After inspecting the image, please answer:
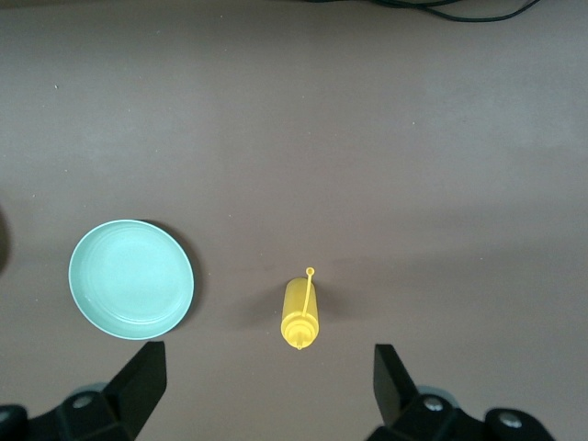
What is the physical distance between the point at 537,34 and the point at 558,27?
0.096ft

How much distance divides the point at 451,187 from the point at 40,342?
73.0 cm

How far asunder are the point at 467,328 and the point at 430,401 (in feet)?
1.840

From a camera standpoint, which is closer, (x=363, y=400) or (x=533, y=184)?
(x=533, y=184)

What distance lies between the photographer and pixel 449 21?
0.514m

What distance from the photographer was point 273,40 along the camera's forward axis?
20.47 inches

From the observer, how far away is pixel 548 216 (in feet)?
1.834

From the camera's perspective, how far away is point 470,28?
0.515 m

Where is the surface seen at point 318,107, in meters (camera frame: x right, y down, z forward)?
(0.033, -0.173, 0.535)

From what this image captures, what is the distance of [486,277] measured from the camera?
1.890 feet

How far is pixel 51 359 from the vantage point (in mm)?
609

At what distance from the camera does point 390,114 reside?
535 millimetres

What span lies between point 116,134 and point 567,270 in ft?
2.462

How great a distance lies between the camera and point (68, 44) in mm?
523

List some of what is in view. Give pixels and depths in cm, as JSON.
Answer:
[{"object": "mint-green plate", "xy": [131, 278], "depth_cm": 57.6}, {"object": "bottle", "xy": [300, 315], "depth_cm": 43.9}]

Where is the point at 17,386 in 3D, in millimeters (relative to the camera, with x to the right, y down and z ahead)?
(-487, 288, 618)

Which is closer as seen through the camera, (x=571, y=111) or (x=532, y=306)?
(x=571, y=111)
